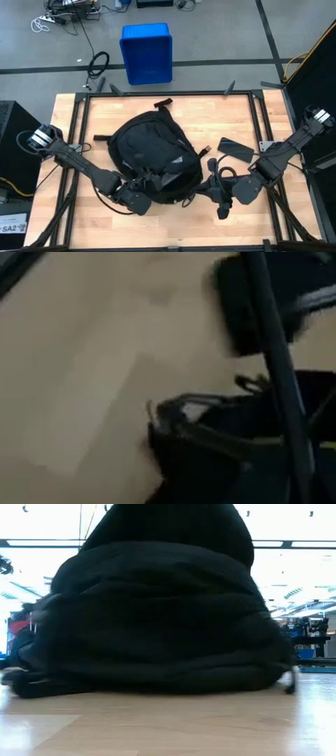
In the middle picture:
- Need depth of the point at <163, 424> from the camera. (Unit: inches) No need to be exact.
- 17 inches, roughly.
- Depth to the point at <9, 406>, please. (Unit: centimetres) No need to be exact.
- The point at <9, 406> sits about 40 centimetres away.
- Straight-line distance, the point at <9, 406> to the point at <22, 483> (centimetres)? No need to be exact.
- About 6 centimetres, straight-line.
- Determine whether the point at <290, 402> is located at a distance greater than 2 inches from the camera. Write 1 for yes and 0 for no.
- 1
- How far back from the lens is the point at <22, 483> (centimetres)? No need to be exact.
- Maybe 37 centimetres.
